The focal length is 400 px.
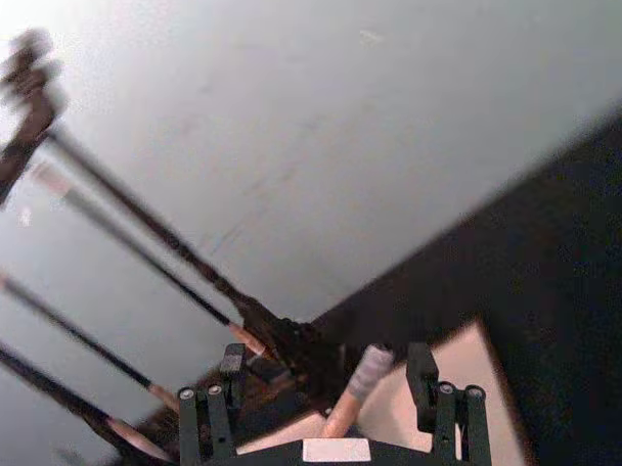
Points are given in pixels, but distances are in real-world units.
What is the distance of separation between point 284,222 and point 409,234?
0.474 ft

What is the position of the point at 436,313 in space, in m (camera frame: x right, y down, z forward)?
(0.114, 0.073, 0.366)

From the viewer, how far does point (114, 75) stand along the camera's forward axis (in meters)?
0.406

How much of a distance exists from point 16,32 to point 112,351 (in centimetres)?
44.7

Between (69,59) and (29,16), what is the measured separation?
48 mm

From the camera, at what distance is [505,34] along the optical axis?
0.353 meters

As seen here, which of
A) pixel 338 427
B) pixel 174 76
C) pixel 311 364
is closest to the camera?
pixel 338 427

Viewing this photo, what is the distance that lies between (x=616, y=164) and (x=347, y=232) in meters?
0.257

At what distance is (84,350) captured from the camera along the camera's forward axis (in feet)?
2.068

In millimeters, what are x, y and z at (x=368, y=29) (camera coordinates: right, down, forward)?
(52, -185, 362)

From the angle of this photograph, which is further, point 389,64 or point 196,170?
point 196,170

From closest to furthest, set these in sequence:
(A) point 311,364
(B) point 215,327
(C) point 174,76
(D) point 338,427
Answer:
(D) point 338,427 < (A) point 311,364 < (C) point 174,76 < (B) point 215,327

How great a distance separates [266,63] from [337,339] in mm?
305

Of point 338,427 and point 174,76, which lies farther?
point 174,76

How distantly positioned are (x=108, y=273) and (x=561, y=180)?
0.540 metres

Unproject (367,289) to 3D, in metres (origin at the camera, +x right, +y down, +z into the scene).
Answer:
(0.068, 0.068, 0.487)

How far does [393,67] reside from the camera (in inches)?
14.83

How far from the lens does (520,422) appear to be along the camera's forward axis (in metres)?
0.241

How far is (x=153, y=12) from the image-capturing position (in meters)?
0.373

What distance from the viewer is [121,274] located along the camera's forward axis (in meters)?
0.541

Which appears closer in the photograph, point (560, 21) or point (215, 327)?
point (560, 21)

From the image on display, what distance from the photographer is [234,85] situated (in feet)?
1.312

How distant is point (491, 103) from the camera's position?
0.383 meters
